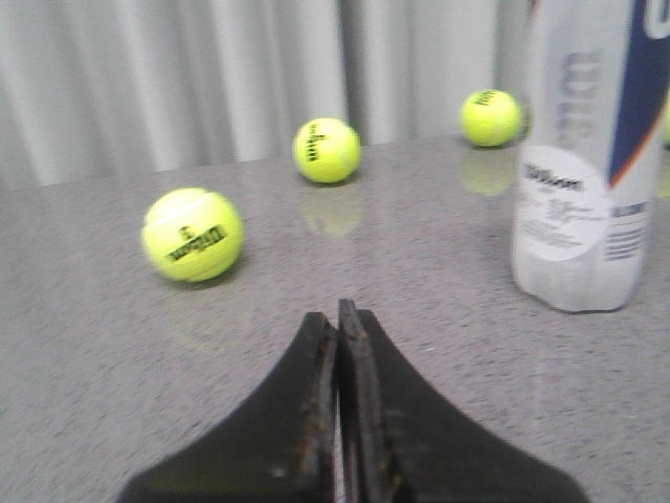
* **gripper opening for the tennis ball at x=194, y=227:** 3 inches.
